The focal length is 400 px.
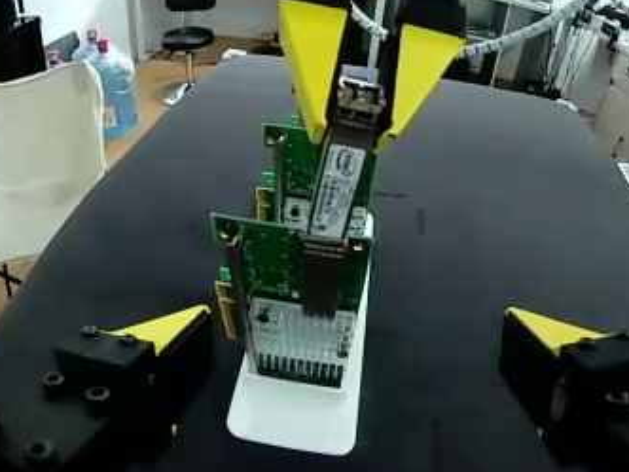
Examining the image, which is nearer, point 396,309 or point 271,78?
point 396,309

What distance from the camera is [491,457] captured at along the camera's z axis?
217 millimetres

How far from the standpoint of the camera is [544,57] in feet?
7.341

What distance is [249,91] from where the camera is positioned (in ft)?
1.918

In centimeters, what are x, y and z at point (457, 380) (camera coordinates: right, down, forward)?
(9.9, 10.8, 26.3)

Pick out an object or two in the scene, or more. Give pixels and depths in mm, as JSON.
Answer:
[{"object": "module", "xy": [355, 107], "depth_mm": 131}]

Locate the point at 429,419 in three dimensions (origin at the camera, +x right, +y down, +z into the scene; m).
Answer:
(0.073, 0.127, 0.242)

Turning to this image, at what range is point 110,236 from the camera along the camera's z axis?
13.59 inches

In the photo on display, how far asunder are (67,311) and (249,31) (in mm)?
3081

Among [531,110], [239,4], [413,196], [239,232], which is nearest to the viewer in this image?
[239,232]

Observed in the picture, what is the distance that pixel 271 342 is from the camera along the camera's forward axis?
19.6 centimetres

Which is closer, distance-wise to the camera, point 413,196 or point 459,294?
point 459,294

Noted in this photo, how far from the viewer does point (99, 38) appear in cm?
164.1

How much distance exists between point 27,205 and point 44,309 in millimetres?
926

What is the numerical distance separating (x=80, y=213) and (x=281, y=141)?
0.272 meters

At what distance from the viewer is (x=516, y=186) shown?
0.437m

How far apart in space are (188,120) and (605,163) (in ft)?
2.041

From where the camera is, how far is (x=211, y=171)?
16.83 inches
